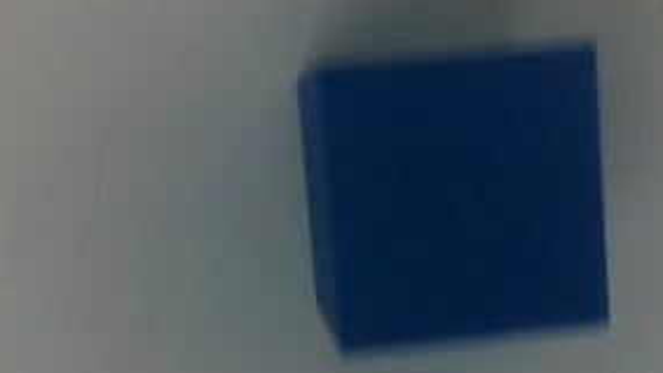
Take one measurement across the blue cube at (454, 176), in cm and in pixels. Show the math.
Physical span ≈ 5.0 cm
Edge pixels: (445, 54), (467, 340)
Span in the image = sqrt((467 - 445)^2 + (340 - 54)^2) = 287 px
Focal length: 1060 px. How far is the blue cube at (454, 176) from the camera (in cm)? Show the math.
Distance from the camera = focal length * physical span / span in the image = 1060 * 5.0 / 287 = 18.5 cm
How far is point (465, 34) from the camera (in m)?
0.233
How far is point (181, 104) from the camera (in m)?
0.228
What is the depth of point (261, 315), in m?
0.237
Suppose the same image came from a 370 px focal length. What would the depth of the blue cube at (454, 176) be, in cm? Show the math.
Distance from the camera = focal length * physical span / span in the image = 370 * 5.0 / 287 = 6.4 cm
